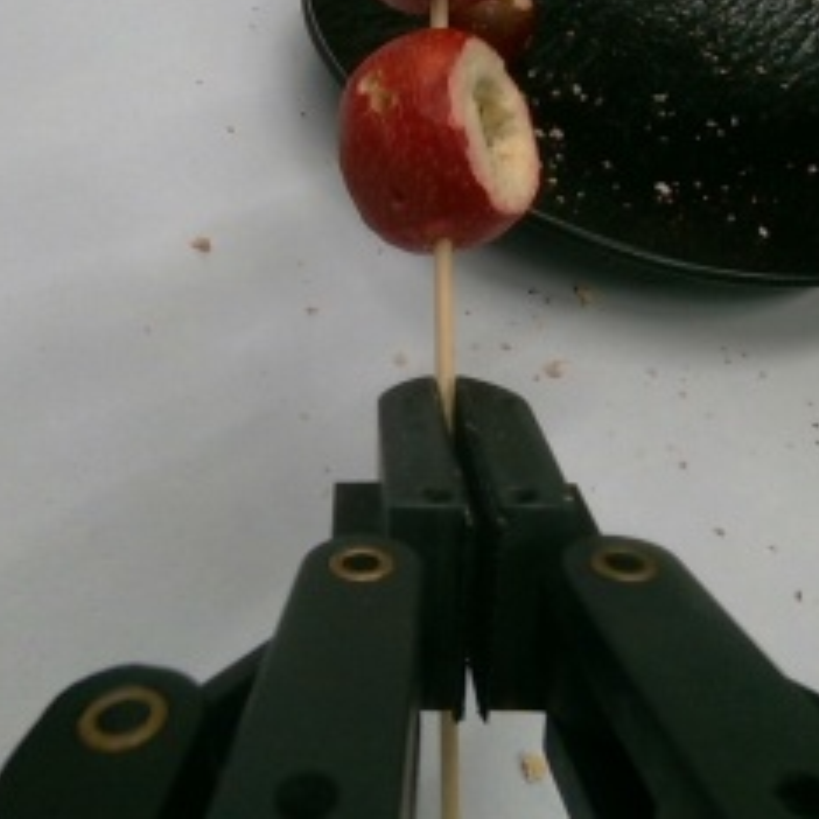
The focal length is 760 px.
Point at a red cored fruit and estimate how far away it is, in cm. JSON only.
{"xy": [442, 166], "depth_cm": 8.6}
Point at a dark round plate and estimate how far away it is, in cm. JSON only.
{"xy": [750, 162], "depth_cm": 23.2}
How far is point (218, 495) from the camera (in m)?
0.146
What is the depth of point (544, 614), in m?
0.071
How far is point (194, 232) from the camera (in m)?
0.186
